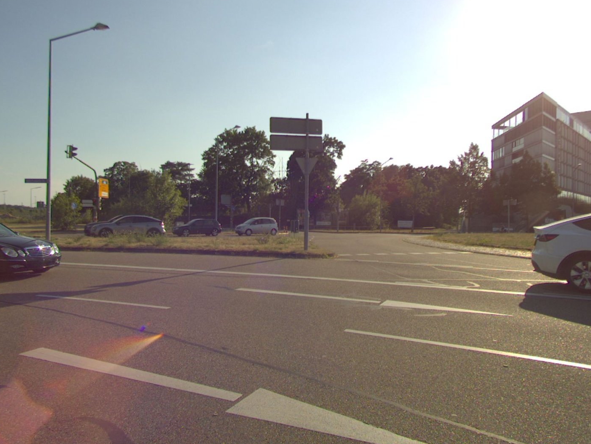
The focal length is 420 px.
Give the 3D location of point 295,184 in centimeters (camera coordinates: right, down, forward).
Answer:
(-11, -626, 7277)

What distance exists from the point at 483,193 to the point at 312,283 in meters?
57.3

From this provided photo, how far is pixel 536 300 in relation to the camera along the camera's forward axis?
26.0ft

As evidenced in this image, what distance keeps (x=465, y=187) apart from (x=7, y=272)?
61.8 m

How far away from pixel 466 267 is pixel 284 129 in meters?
7.61

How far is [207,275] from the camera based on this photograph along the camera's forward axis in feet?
36.6

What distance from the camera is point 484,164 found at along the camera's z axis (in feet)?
208

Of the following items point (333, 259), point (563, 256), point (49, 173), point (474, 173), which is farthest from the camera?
point (474, 173)

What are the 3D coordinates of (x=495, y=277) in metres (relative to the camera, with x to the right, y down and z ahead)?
(5.01, 1.34, 10.79)

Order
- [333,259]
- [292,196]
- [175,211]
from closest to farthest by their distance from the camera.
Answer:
[333,259]
[175,211]
[292,196]

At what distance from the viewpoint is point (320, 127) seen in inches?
621

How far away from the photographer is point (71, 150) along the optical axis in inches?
1087

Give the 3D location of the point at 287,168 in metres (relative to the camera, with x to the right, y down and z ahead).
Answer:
(-1.47, -9.48, 77.57)

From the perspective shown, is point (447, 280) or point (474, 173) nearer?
point (447, 280)

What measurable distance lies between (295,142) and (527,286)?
895cm

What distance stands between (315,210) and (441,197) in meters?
20.0

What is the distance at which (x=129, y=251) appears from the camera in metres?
16.4

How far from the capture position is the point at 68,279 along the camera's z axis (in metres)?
10.4

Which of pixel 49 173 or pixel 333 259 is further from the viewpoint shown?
pixel 49 173

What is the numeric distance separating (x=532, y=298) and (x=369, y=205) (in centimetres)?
7172

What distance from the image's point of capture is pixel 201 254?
15805 mm

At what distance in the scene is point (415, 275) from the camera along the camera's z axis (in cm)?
1109

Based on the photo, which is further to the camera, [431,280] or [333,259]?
[333,259]
